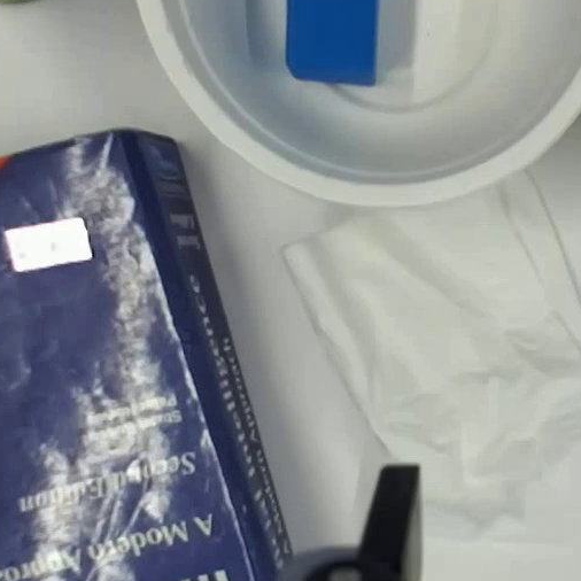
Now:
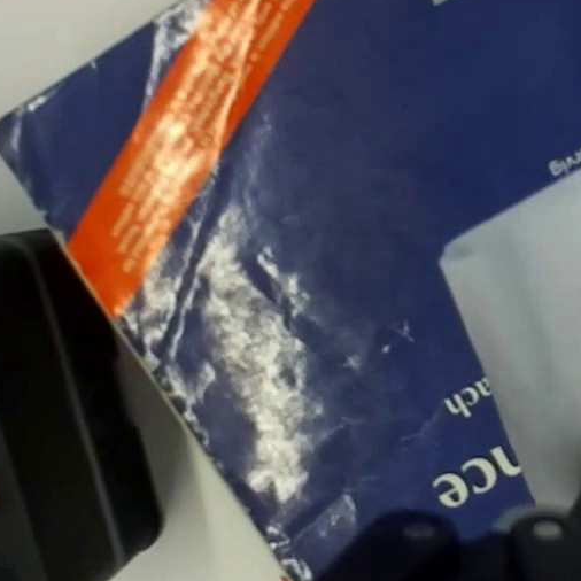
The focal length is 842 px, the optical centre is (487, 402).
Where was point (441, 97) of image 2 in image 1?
[9, 340]
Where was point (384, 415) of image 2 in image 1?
out of view
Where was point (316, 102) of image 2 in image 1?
out of view
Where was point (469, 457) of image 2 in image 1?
out of view
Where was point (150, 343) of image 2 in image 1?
out of view
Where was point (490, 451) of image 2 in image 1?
out of view
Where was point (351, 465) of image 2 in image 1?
out of view
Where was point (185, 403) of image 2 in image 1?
out of view
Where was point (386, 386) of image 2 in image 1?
out of view
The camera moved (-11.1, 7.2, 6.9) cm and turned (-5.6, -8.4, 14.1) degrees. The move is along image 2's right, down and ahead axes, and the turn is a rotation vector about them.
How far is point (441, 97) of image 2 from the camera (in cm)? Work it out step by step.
Same point in image 1: (9, 340)
Lens distortion: small
Without the rotation = (9, 340) rotated by (5.6, 8.4, -14.1) degrees = (147, 361)
Parallax in x = 147 - 441 = -294 px
Pixels from centre = 147 - 487 = -340 px
Depth = (focal length × move right - pixels from centre × move ahead) / parallax = (842 × (-11.1) - (-340) × 6.9) / (-294) = (-9346.2 - (-2346)) / (-294) = -7000.2 / (-294) = 23.8 cm
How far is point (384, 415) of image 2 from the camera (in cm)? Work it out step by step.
Same point in image 1: out of view, so can't triangulate
Estimated depth ≈ 26.1 cm
